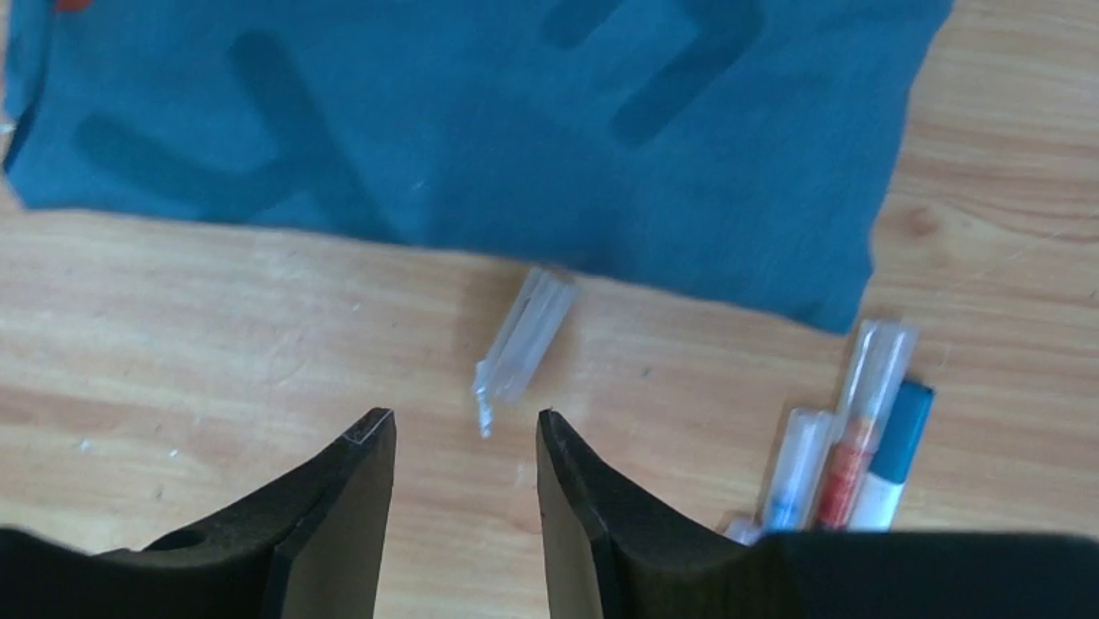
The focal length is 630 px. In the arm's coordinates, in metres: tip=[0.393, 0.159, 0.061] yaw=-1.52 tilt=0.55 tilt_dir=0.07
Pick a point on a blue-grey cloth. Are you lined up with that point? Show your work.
Blue-grey cloth: at (643, 141)
Spot straight below the gripper: (473, 362)
Offset right in the picture: about 0.036 m
Offset up in the picture: about 0.064 m
Picture right, in the arm's axes = (cos(yaw), sin(yaw)) = (cos(-1.52), sin(-1.52)) = (0.051, -0.999)
Picture up, in the arm's axes = (-sin(yaw), cos(yaw)) = (0.999, 0.051)
Move = offset right * picture right + offset up * picture up = 0.036 * (0.051, -0.999) + 0.064 * (0.999, 0.051) = (0.066, -0.033) m
Target = tip + move = (0.393, 0.159) + (0.066, -0.033) = (0.459, 0.126) m
Distance to move = sqrt(0.066^2 + (-0.033)^2) = 0.074 m
Lined up (within 0.02 m)? 0.074 >= 0.02, so no
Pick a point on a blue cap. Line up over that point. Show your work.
Blue cap: at (913, 403)
Spot straight below the gripper: (473, 362)
Offset right in the picture: about 0.132 m
Offset up in the picture: about -0.009 m
Picture right, in the arm's axes = (cos(yaw), sin(yaw)) = (cos(-1.52), sin(-1.52)) = (0.051, -0.999)
Picture up, in the arm's axes = (-sin(yaw), cos(yaw)) = (0.999, 0.051)
Move = offset right * picture right + offset up * picture up = 0.132 * (0.051, -0.999) + (-0.009) * (0.999, 0.051) = (-0.002, -0.132) m
Target = tip + move = (0.393, 0.159) + (-0.002, -0.132) = (0.391, 0.027) m
Distance to move = sqrt((-0.002)^2 + (-0.132)^2) = 0.132 m
Already lined up (within 0.02 m)? 0.132 >= 0.02, so no
